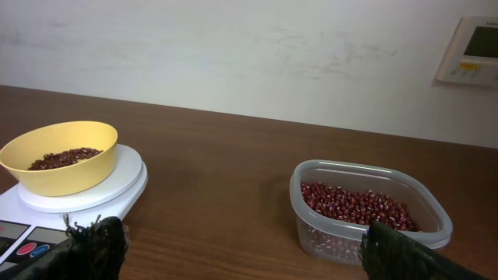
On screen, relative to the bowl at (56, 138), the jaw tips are lower.
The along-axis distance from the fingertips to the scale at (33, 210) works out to 6.0 inches.
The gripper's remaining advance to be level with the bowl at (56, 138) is 9.3 inches.
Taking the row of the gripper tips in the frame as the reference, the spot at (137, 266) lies below it.
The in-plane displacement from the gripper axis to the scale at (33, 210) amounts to 9.6 inches to the left and 4.8 inches down.
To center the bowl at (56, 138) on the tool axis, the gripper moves 10.3 inches to the left and 2.7 inches down.
